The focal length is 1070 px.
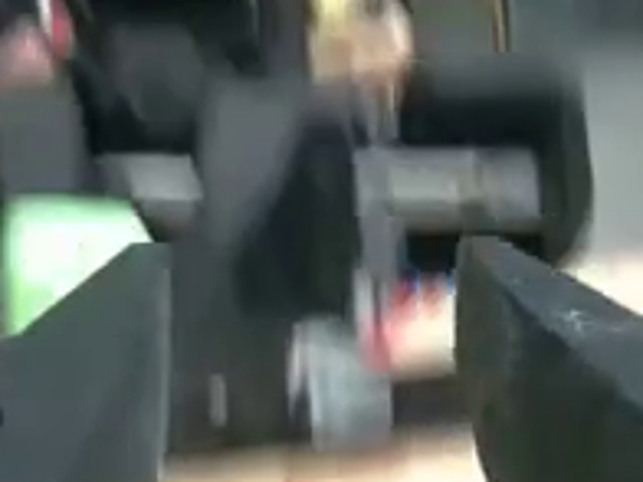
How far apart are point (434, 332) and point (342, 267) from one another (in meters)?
0.52

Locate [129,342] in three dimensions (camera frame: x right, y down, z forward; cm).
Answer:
(-1.5, 0.8, 8.3)

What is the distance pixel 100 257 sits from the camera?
16.0 centimetres

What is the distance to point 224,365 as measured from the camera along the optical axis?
200 millimetres

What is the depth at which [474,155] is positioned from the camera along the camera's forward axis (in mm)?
236

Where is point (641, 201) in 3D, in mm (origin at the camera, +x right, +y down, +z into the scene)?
(850, -114, 2950)

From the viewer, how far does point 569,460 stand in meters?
0.09

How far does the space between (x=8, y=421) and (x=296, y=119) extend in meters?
0.15

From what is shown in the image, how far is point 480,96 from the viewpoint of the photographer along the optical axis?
0.23 meters

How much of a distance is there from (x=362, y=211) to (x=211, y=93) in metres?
0.04

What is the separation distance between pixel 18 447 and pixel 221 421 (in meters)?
0.61

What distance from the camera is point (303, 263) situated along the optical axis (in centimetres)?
22.4

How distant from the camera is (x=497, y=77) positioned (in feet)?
0.74

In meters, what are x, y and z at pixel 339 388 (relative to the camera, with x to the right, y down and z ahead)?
(0.009, 0.089, 0.677)

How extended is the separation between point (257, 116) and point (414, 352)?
1.694ft

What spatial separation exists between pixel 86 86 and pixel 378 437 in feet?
1.51

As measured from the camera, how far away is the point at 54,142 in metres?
0.22

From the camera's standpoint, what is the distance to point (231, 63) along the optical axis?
0.760 feet
